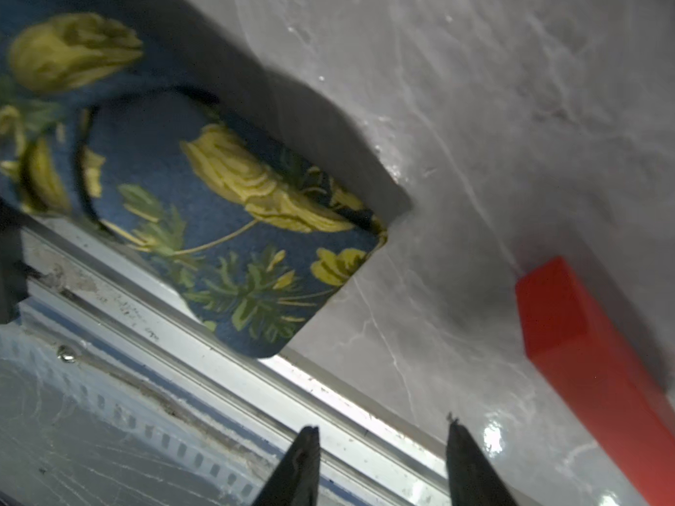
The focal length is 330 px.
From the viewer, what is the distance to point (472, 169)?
84mm

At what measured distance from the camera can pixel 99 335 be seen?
7.12 inches

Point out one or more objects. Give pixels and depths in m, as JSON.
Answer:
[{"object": "red bar", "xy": [600, 378], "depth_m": 0.068}]

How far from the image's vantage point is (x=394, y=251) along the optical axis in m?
0.102

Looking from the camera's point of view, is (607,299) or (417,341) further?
(417,341)

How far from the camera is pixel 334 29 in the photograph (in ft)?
0.268

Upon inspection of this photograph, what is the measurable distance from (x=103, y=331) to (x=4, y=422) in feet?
0.669

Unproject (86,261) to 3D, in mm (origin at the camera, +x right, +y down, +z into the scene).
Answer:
(-109, 4, 156)

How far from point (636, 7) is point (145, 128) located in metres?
0.105

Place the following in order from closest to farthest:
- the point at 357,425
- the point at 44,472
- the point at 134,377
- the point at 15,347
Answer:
the point at 357,425
the point at 134,377
the point at 15,347
the point at 44,472

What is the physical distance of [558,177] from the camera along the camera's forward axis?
0.077 meters

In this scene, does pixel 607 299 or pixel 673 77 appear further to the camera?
pixel 607 299

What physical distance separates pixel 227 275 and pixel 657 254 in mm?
111

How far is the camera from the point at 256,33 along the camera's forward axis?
89mm

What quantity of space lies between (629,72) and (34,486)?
1.697ft

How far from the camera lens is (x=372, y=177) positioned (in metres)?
0.095

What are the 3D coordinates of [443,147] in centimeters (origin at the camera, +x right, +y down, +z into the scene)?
(2.9, -2.6, 8.4)

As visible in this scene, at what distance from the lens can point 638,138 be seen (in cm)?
6.8
